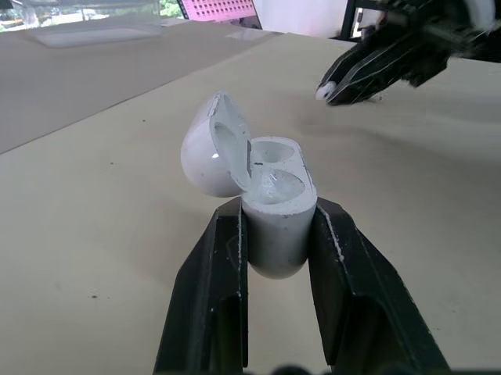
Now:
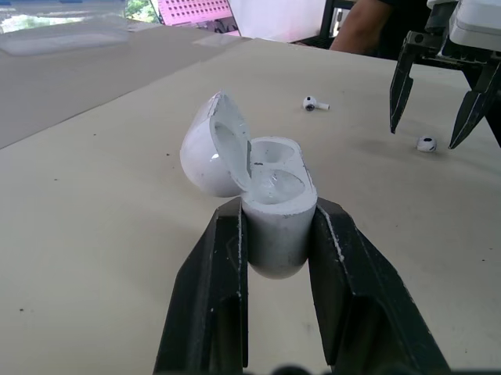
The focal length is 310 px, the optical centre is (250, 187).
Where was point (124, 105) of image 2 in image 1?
[168, 94]
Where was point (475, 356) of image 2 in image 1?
out of view
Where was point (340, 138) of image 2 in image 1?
[399, 129]
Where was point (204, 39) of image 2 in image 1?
[236, 33]
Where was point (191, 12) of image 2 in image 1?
[216, 11]
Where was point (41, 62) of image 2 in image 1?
[78, 54]
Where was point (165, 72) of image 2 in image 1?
[203, 64]
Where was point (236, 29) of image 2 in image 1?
[259, 28]
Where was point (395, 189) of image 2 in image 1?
[472, 181]
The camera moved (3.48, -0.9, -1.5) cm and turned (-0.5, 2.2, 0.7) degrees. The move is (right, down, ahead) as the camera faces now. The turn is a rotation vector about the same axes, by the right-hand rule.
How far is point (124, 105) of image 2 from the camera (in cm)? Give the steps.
Match in image 1: (168, 94)
Lens distortion: small
With the camera's turn undone = (168, 94) rotated by (0.5, -2.2, -0.7) degrees = (154, 91)
Parallax in x = 154 − 124 = 30 px
Pixels from centre = 154 − 250 = -96 px
Depth = (focal length × move right − pixels from centre × move ahead) / parallax = (310 × 3.48 − (-96) × (-1.5)) / 30 = (1078.8 − 144) / 30 = 934.8 / 30 = 31.2 cm
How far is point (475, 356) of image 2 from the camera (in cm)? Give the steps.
Match in image 1: out of view, so can't triangulate
Estimated depth ≈ 12.8 cm
